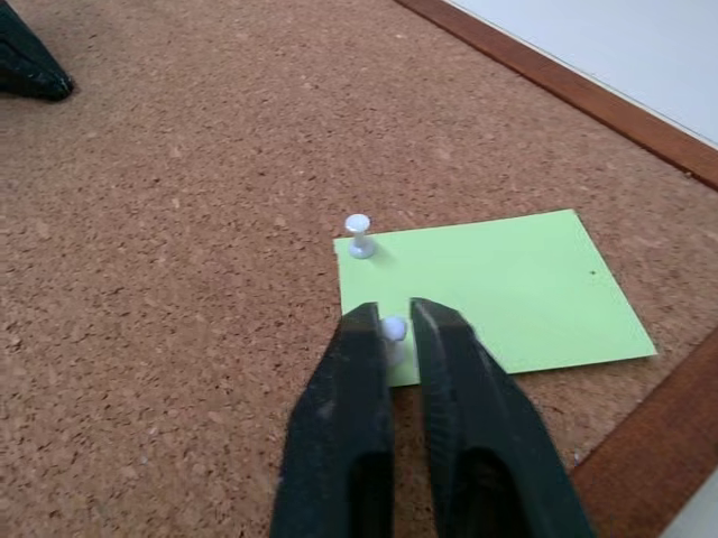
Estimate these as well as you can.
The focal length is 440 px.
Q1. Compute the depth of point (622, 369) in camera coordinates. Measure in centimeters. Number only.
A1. 11.2

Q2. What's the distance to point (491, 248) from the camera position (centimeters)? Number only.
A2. 13.3

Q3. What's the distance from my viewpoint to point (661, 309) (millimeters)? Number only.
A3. 122

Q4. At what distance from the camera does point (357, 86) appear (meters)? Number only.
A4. 0.181

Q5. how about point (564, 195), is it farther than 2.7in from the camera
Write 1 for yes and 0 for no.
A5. 1

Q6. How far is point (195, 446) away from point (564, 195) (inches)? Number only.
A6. 5.2

